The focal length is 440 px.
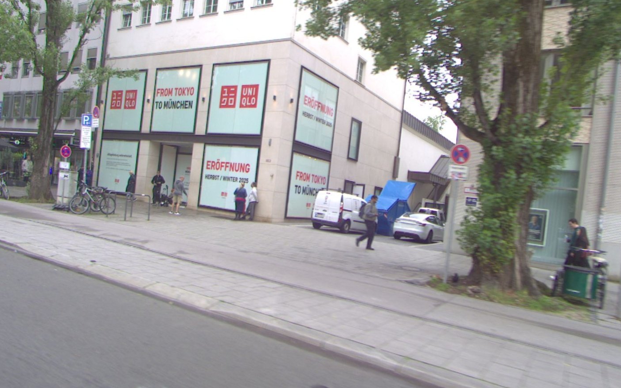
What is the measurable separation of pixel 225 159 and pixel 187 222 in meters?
6.78

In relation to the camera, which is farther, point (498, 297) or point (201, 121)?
point (201, 121)

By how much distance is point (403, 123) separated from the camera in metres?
33.9

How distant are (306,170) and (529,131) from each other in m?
15.1

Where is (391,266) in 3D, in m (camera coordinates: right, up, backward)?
(2.05, -1.77, -11.03)

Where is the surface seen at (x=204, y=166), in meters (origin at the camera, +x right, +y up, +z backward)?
(-5.61, 1.37, -23.29)

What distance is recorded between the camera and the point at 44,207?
54.3 feet

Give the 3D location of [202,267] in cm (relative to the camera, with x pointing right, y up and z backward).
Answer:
(-205, -134, -834)

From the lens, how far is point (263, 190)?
21.2m

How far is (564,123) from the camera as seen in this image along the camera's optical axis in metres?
8.14

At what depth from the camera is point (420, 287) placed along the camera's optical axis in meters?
8.54

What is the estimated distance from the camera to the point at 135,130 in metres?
26.6

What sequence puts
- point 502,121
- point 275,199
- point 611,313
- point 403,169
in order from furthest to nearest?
1. point 403,169
2. point 275,199
3. point 502,121
4. point 611,313

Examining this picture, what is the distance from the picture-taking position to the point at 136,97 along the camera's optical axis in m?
26.7

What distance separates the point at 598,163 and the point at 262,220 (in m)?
13.8

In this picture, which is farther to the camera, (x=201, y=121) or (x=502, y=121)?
(x=201, y=121)

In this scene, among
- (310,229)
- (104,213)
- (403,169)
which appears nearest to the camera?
(104,213)

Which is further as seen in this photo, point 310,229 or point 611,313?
point 310,229

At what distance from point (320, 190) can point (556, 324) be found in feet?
46.4

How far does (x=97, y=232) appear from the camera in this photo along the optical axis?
11247mm

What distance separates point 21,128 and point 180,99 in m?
14.3

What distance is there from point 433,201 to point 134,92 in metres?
24.4

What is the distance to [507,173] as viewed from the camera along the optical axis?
8.21 m
